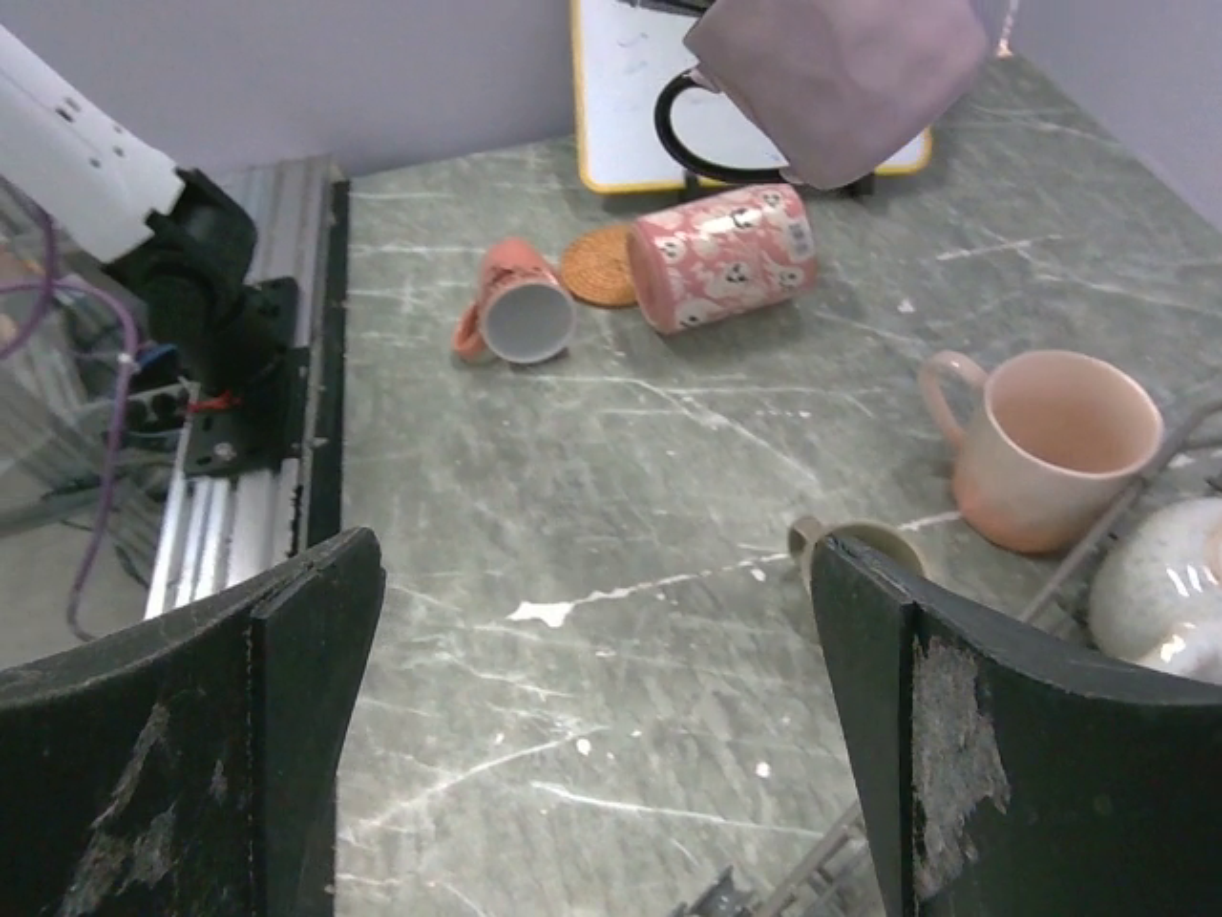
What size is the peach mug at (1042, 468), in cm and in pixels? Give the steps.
Actual span ≈ 11.4 cm
Endpoints: (1040, 352), (1044, 551)
Span in pixels = √((1044 - 1040)² + (551 - 352)²) = 199 px
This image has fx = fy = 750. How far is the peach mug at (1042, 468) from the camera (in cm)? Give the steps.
Distance from the camera = focal length × actual span / span in pixels = 750 × 11.4 / 199 = 43.0 cm
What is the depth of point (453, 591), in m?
0.462
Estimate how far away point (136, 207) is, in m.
0.436
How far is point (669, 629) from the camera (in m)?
0.436
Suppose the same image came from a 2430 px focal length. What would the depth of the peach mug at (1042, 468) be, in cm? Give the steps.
Distance from the camera = focal length × actual span / span in pixels = 2430 × 11.4 / 199 = 139.2 cm
